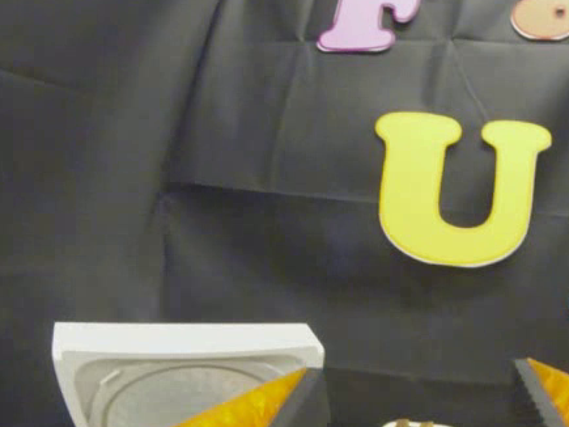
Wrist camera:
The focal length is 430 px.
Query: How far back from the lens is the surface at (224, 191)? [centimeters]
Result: 94.4 centimeters
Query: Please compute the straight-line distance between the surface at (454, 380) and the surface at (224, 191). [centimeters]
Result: 67.4 centimeters
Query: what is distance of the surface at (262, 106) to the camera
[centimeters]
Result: 94.8 centimeters
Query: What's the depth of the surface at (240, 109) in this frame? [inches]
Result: 38.1 inches
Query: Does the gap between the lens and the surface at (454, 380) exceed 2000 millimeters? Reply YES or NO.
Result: NO
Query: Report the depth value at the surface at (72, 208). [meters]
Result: 0.805 meters
